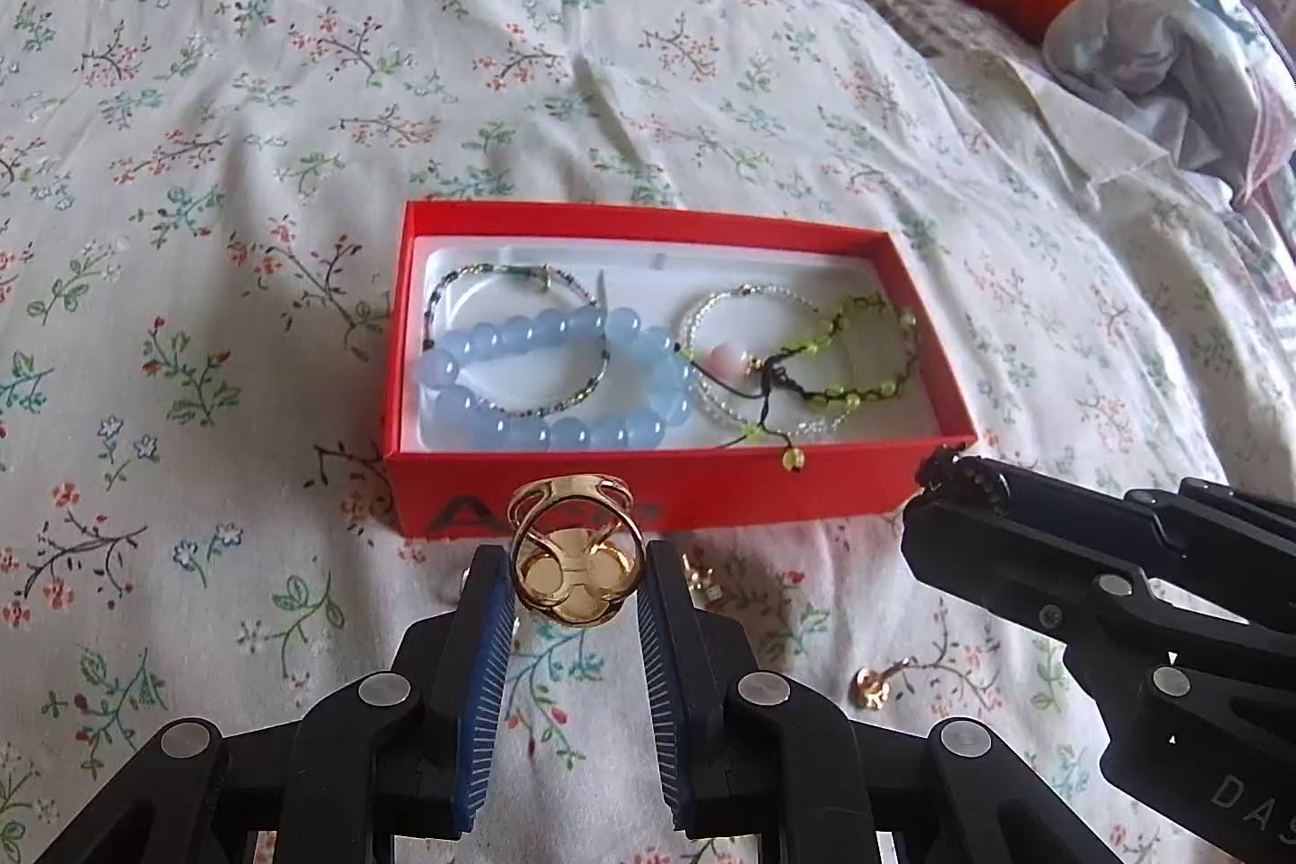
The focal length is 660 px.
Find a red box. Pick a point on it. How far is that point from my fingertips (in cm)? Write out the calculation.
Where the fingertips would meet: pixel (580, 555), depth ≈ 13.1 cm
Red box: pixel (448, 493), depth ≈ 17.4 cm
Forward = object depth - fingertip depth = 17.4 - 13.1 = 4.3 cm
Right of the fingertips ≈ -3.6 cm
Down from the fingertips ≈ -0.5 cm
Total distance = √(forward² + right² + down²) = √(4.3² + (-3.6)² + (-0.5)²) = 5.6 cm
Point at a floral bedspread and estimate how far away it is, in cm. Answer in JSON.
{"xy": [140, 174], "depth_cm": 25.1}
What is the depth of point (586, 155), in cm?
30.7
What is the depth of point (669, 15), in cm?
40.4
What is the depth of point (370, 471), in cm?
20.6
